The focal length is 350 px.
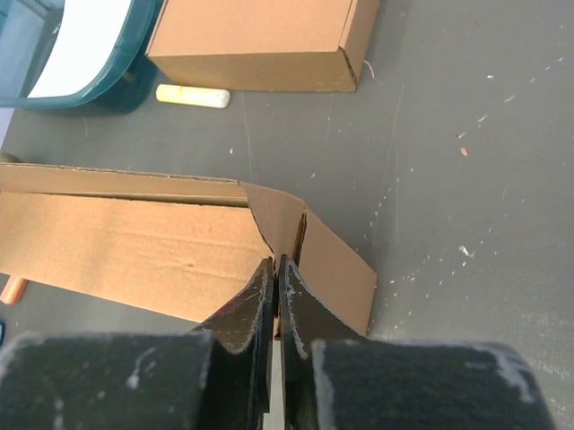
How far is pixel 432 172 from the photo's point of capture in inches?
12.62

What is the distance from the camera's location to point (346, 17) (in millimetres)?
327

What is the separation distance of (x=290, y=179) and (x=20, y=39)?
695 millimetres

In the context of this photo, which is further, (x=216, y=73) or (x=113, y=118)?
(x=113, y=118)

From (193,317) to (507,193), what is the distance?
269 millimetres

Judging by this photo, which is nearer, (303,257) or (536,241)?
(303,257)

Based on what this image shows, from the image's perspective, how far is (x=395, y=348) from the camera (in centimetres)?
3.3

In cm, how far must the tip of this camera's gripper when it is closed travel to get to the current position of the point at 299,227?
2.4

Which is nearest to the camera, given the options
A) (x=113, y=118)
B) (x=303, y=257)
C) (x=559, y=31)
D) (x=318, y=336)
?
(x=318, y=336)

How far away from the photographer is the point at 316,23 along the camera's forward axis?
0.34m

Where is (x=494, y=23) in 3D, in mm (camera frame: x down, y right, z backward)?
(-185, 198, -331)

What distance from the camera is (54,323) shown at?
0.47m

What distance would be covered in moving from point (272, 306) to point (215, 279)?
8.9cm

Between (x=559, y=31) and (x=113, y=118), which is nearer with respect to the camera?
(x=559, y=31)

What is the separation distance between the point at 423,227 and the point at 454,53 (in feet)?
0.58

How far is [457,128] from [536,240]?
0.12 metres

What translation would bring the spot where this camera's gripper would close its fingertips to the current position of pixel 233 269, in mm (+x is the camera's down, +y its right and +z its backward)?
(5, -23, -26)

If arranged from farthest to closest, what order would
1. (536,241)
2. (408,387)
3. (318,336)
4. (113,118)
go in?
(113,118) → (536,241) → (318,336) → (408,387)

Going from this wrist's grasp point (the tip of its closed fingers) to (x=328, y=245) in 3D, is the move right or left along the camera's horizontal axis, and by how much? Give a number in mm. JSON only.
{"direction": "right", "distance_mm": 28}

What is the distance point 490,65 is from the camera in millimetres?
322

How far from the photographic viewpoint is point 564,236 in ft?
0.88

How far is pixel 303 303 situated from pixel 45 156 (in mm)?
643

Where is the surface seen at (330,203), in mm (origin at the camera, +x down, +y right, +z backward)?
(-14, 44, -354)

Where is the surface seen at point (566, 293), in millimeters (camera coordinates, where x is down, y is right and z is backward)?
(57, 210, -261)

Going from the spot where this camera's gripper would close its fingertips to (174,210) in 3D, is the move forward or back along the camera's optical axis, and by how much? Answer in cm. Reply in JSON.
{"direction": "forward", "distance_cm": 5.2}

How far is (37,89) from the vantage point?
0.58 metres

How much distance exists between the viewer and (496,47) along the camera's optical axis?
32.4 cm
